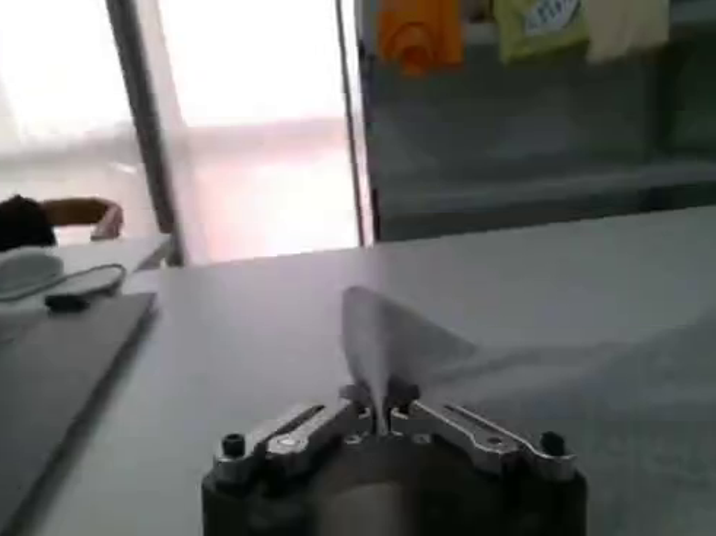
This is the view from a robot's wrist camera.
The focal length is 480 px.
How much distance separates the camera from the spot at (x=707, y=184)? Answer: It's 1311 mm away.
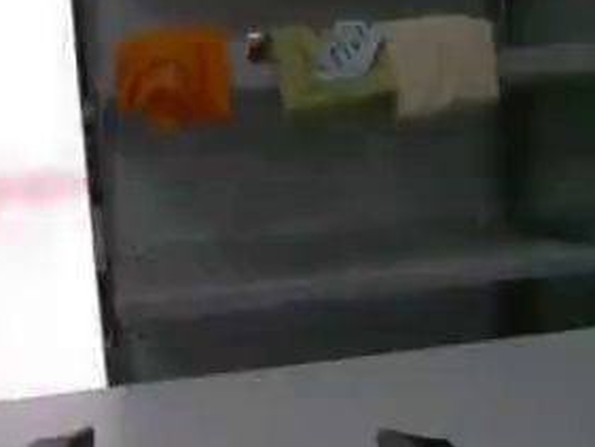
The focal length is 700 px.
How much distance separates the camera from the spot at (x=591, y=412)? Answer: It's 532 mm away.
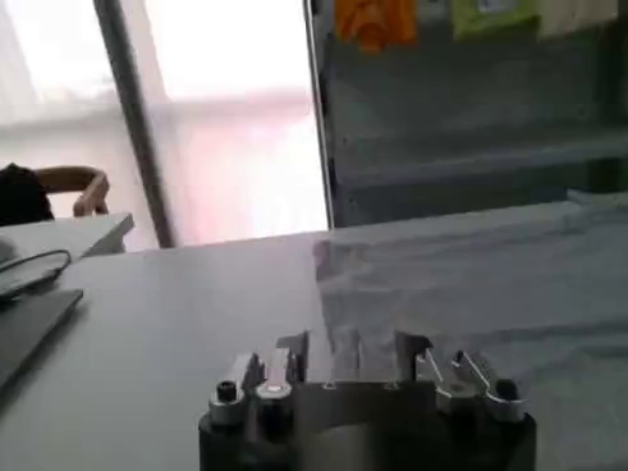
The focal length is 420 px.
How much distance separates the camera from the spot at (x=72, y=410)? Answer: It's 285 mm away.
